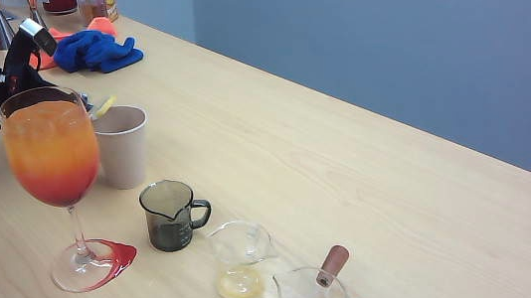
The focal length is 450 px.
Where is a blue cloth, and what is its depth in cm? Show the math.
Pixel: (95, 50)
Opposite edges: (97, 70), (98, 31)
Span in pixels = sqrt((98 - 97)^2 + (70 - 31)^2) = 39 px
Physical span: about 7.8 cm
Distance from the camera = focal length * physical span / span in pixels = 450 * 7.8 / 39 = 90.0 cm
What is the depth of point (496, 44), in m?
1.416
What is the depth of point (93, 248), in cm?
51.4
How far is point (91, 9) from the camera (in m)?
1.158
